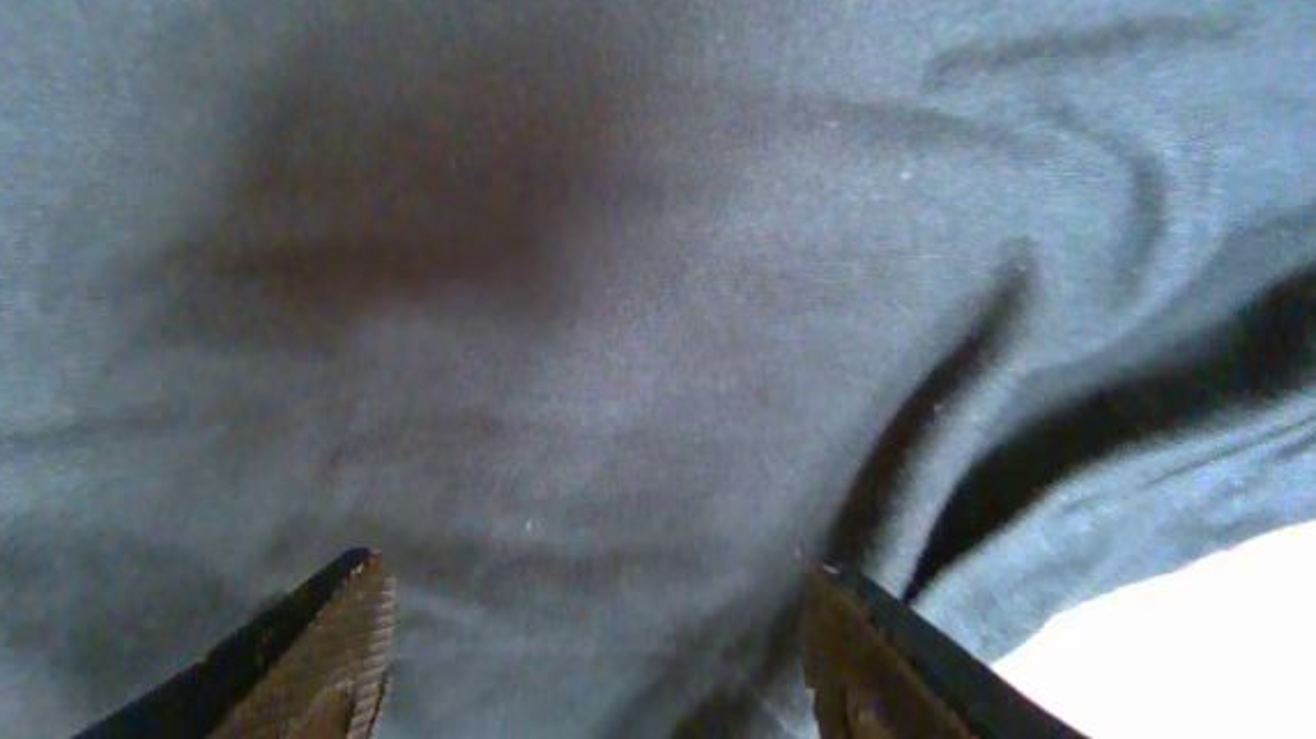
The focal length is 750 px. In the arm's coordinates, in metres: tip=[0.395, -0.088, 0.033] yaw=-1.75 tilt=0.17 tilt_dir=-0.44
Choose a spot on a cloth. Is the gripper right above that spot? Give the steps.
Cloth: pixel (626, 256)
Spot straight below the gripper: (590, 448)
Error right in the image ≈ 0.006 m
Error up in the image ≈ 0.036 m
Image right, in the arm's axes = (cos(yaw), sin(yaw)) = (cos(-1.75), sin(-1.75)) = (-0.178, -0.984)
Image up, in the arm's axes = (-sin(yaw), cos(yaw)) = (0.984, -0.178)
Move = error right × image right + error up × image up = 0.006 × (-0.178, -0.984) + 0.036 × (0.984, -0.178) = (0.034, -0.012) m
New position = tip + move = (0.395, -0.088) + (0.034, -0.012) = (0.429, -0.100) m
Length of the move = √(0.034² + (-0.012)²) = 0.036 m
Lined up (within 0.02 m)? 0.036 ≥ 0.02, so no
